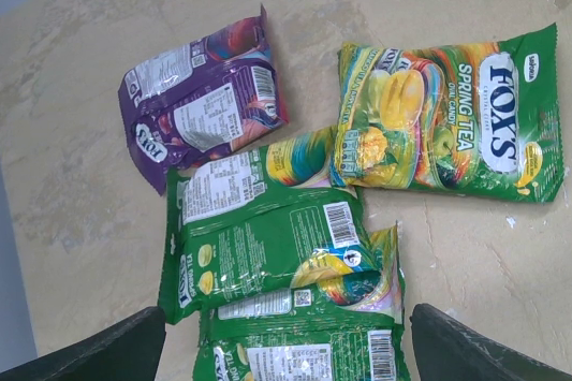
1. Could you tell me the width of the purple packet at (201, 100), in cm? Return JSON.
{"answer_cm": 14.9}
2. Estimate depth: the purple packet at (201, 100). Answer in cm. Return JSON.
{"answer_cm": 35.7}
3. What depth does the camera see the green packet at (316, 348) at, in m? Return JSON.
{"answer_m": 0.280}
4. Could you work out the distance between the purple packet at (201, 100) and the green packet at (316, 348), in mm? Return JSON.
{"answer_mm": 230}
